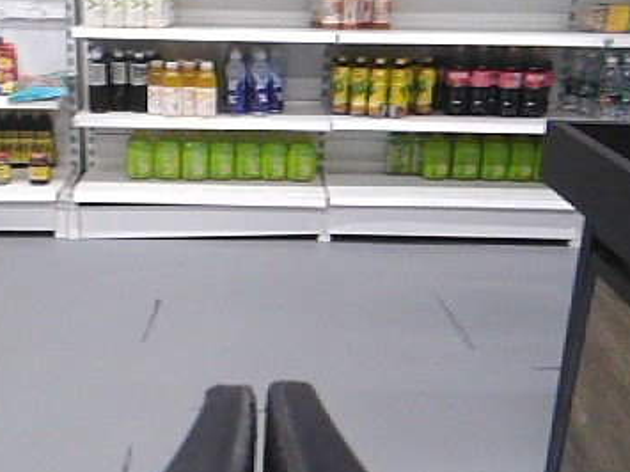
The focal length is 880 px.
### the camera and the spot at (412, 283) less than 2m apart?
No.

### the camera and the spot at (265, 307) less than 5.6m apart?
Yes.

### the camera and the spot at (18, 430) less than 3m apart?
Yes.

### the camera and the spot at (315, 322) less than 5m apart?
Yes.

### the camera and the spot at (629, 334) less than 2m apart?
Yes.

